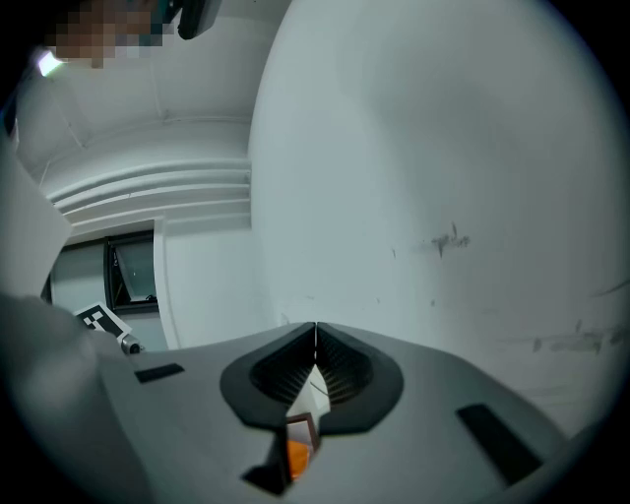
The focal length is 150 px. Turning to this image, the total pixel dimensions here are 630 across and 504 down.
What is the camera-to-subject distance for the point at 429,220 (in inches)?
3.67

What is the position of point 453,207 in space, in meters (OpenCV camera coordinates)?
(0.091, -0.028, 0.076)

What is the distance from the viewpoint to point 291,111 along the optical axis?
0.944 ft

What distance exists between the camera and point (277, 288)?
610mm

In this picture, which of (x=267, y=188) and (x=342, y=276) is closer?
(x=342, y=276)

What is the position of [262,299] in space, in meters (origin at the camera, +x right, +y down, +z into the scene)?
(-0.422, 0.396, 1.091)

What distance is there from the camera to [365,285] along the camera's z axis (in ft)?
0.530

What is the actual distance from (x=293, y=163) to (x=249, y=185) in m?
1.175

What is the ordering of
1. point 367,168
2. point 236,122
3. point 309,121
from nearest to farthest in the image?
1. point 367,168
2. point 309,121
3. point 236,122

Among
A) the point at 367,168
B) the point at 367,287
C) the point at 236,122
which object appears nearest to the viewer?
the point at 367,168

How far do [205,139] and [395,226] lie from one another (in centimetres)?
193.7

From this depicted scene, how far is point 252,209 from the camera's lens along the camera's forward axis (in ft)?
3.700

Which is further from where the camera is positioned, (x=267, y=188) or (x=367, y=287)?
(x=267, y=188)

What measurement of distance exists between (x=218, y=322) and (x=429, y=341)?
1389 millimetres

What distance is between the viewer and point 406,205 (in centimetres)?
10.9

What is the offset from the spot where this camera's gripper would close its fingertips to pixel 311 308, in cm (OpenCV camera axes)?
(-0.4, 7.8, 20.7)

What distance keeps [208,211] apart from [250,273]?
0.695 m

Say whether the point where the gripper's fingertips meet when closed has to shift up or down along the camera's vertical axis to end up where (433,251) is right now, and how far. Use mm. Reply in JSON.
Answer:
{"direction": "up", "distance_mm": 51}

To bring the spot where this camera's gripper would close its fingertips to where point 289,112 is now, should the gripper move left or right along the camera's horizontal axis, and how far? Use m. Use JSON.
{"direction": "left", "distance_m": 0.061}

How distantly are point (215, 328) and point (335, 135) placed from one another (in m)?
1.431

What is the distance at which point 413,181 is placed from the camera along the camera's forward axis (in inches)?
3.89

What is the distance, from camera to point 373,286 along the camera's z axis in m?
0.151

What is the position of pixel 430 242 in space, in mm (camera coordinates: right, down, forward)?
(85, -5, 95)

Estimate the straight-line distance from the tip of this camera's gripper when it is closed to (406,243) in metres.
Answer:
0.100

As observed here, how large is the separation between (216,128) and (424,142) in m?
2.044

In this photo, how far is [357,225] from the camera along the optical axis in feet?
0.534

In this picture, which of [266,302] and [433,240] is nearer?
[433,240]
